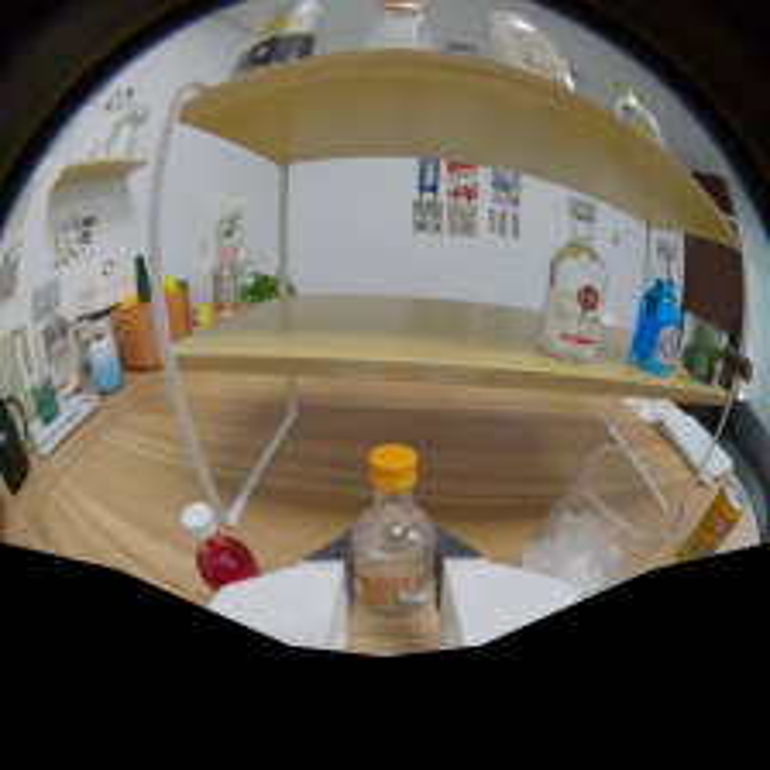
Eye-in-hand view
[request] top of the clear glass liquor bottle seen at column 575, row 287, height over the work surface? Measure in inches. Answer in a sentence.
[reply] It reaches 9.8 in.
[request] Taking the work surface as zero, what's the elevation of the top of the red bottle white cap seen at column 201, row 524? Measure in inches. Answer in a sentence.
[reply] Its top is 3.9 in up.
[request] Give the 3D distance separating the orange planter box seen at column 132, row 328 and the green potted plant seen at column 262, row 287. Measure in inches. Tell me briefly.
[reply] approx 32.9 in
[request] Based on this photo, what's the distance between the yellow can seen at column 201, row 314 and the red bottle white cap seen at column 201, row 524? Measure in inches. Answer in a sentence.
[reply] They're about 23.6 in apart.
